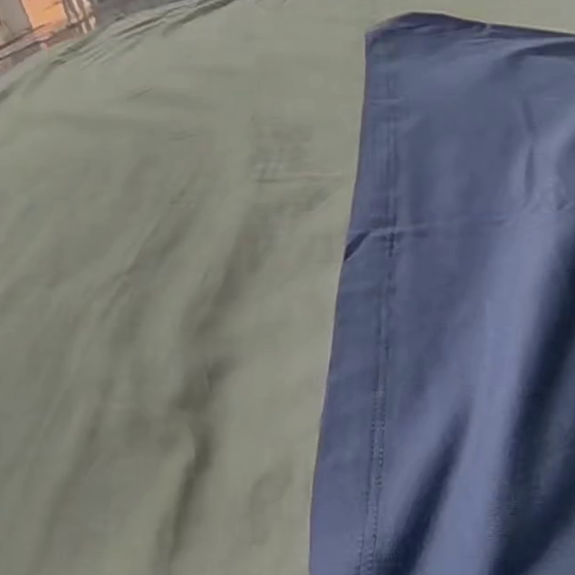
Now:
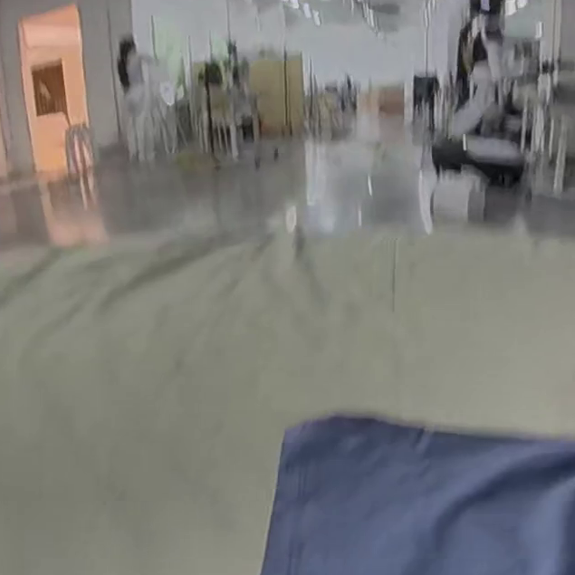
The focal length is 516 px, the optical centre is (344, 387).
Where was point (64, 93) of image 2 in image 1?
out of view
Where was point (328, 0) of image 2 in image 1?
out of view
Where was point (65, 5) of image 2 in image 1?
out of view
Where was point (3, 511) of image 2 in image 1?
[113, 126]
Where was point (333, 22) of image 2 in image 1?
out of view
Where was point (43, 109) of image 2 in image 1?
out of view
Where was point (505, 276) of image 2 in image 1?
out of view
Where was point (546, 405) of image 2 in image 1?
out of view
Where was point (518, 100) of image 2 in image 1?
out of view
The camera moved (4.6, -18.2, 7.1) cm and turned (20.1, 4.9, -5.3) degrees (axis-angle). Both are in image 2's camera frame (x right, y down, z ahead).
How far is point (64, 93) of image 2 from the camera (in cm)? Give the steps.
Same point in image 1: out of view, so can't triangulate
Depth by eye ≈ 565.0 cm
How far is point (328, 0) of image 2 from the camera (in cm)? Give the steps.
Same point in image 1: out of view, so can't triangulate
Depth by eye ≈ 569.5 cm
